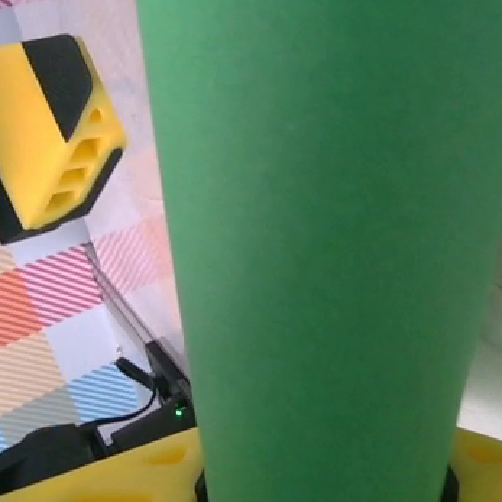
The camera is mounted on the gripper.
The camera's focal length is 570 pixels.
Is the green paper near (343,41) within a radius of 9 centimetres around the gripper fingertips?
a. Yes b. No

a. Yes

